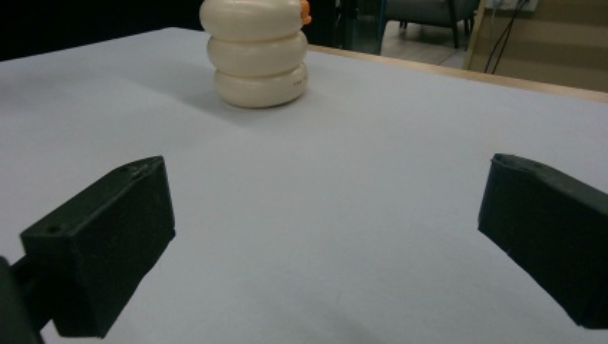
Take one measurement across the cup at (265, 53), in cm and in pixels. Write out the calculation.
True span ≈ 9.6 cm
Edge pixels: (208, 53), (306, 53)
Span in pixels = 306 - 208 = 98 px
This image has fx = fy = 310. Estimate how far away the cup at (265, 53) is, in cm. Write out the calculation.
Depth = focal length × true span / span in pixels = 310 × 9.6 / 98 = 30.4 cm
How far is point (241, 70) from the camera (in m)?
0.298
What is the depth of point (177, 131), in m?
0.290
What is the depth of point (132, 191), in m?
0.072
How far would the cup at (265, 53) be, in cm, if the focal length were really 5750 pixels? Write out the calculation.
Depth = focal length × true span / span in pixels = 5750 × 9.6 / 98 = 563.3 cm
